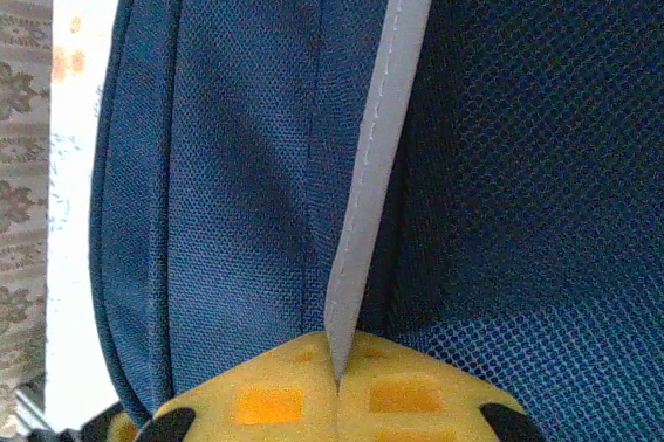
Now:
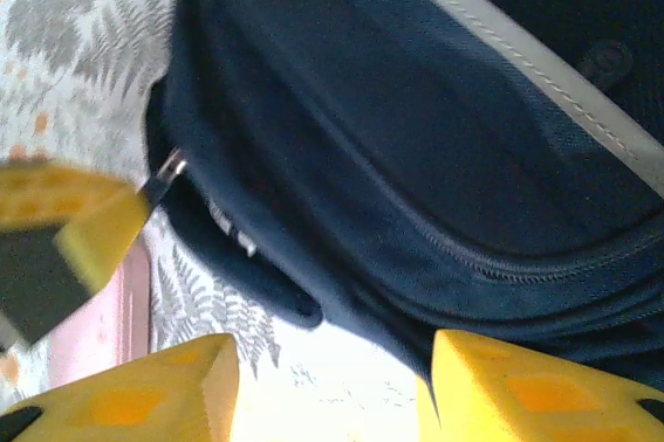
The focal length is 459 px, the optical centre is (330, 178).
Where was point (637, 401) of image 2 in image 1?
on the gripper
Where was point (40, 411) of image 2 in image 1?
on the gripper
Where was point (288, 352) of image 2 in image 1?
out of view
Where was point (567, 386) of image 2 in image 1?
on the gripper
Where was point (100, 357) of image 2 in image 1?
out of view
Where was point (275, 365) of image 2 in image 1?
out of view
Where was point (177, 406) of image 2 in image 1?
on the gripper
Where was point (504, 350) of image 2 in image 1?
on the gripper
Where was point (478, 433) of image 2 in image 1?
on the gripper
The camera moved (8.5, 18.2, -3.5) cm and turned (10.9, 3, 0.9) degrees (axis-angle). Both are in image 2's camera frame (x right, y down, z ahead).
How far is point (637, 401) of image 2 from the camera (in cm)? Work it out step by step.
Match in image 1: it moves with the camera, so can't triangulate
Estimated depth ≈ 6.2 cm
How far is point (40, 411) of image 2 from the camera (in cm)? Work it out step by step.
Match in image 1: it moves with the camera, so can't triangulate
Estimated depth ≈ 6.3 cm
